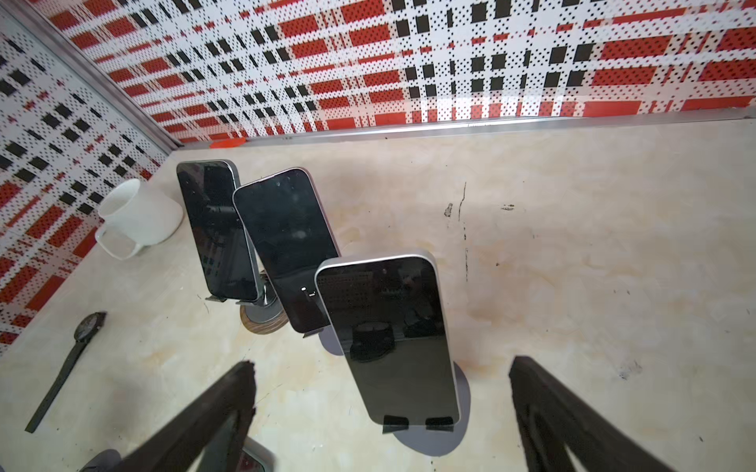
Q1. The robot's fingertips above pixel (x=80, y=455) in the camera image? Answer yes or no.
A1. Yes.

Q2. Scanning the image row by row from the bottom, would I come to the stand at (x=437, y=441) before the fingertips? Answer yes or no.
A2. Yes.

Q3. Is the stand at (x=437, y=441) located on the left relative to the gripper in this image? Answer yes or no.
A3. No.

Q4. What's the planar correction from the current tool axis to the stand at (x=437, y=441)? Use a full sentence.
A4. To line the gripper up with the stand at (x=437, y=441) in its own frame, it should move 0.051 m right and 0.183 m down.

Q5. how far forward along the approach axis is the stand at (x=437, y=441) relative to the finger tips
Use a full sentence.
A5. The forward offset of the stand at (x=437, y=441) from the gripper's fingertips along the tool axis is 0.076 m.

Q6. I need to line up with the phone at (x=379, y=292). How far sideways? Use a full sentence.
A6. The left-right offset of the phone at (x=379, y=292) with respect to the end effector is 0.002 m left.

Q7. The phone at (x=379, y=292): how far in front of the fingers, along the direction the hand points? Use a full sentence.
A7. The fingertips would draw even with the phone at (x=379, y=292) after a forward move of 0.059 m.

